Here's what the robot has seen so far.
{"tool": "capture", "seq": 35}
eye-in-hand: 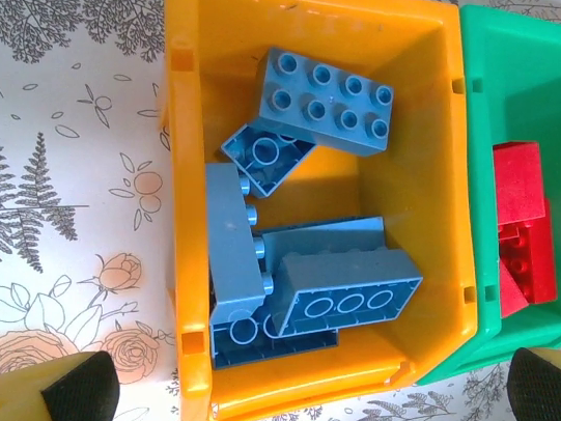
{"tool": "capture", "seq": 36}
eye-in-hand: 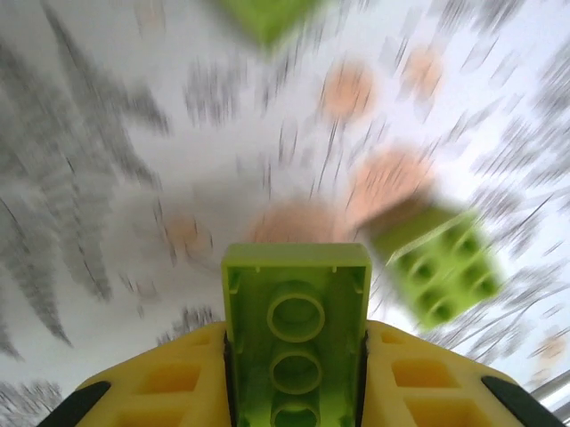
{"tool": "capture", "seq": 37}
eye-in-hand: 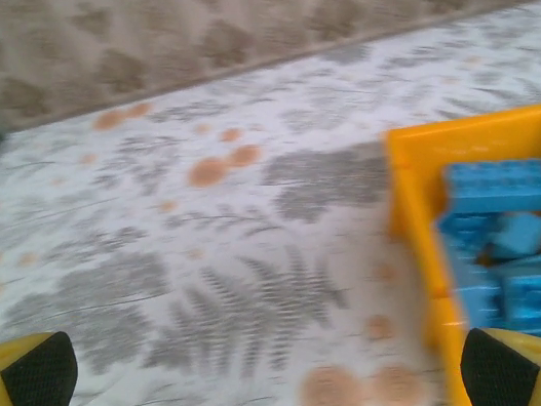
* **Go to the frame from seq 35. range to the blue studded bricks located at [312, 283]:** 16 centimetres
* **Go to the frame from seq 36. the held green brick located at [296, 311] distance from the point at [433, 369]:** 3 centimetres
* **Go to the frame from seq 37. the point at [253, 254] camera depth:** 34 centimetres
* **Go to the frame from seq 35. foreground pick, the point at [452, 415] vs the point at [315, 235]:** the point at [315, 235]
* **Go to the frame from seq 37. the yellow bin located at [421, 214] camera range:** 24 centimetres
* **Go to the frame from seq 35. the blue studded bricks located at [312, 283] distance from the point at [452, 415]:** 17 centimetres
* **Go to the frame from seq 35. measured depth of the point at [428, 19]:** 16 centimetres
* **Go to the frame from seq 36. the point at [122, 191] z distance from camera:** 12 centimetres
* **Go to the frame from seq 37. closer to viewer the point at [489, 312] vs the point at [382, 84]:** the point at [489, 312]
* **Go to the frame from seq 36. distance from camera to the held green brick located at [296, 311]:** 8 centimetres
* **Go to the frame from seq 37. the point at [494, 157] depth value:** 29 centimetres
